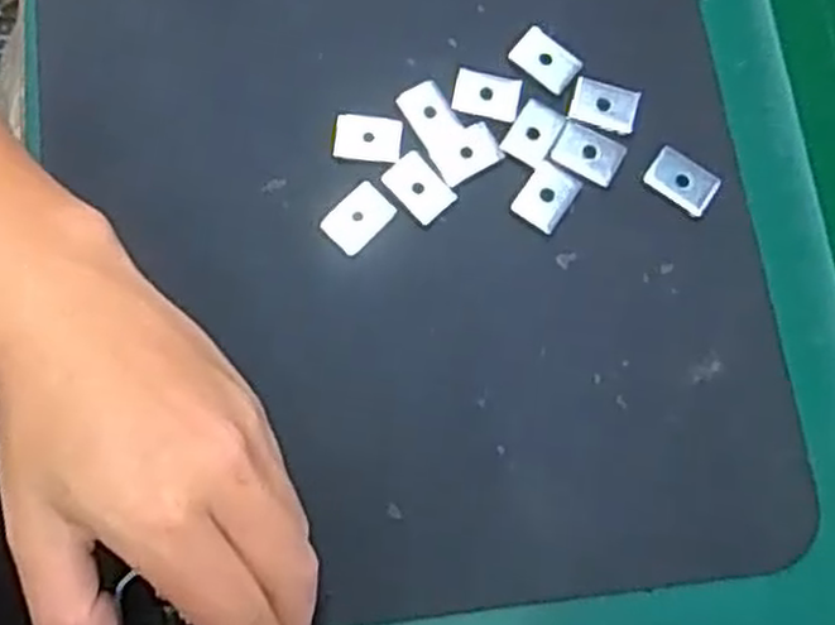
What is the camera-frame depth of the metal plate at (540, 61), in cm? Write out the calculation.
Opposite edges: (518, 41), (571, 83)
Actual span across the view ≈ 3.0 cm
Span in the image = √((571 − 518)² + (83 − 41)²) = 68 px
Focal length ≈ 940 px
Depth = focal length × actual span ÷ span in the image = 940 × 3.0 ÷ 68 = 41.5 cm
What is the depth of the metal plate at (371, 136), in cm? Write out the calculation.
Opposite edges: (332, 138), (402, 138)
Actual span across the view ≈ 3.1 cm
Span in the image = 402 − 332 = 70 px
Depth = focal length × actual span ÷ span in the image = 940 × 3.1 ÷ 70 = 41.6 cm
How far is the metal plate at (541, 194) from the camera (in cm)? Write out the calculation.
Opposite edges: (563, 170), (528, 224)
Actual span across the view ≈ 2.7 cm
Span in the image = √((563 − 528)² + (224 − 170)²) = 64 px
Depth = focal length × actual span ÷ span in the image = 940 × 2.7 ÷ 64 = 39.7 cm
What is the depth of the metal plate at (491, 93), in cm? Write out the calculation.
Opposite edges: (453, 89), (520, 102)
Actual span across the view ≈ 3.0 cm
Span in the image = √((520 − 453)² + (102 − 89)²) = 68 px
Depth = focal length × actual span ÷ span in the image = 940 × 3.0 ÷ 68 = 41.5 cm
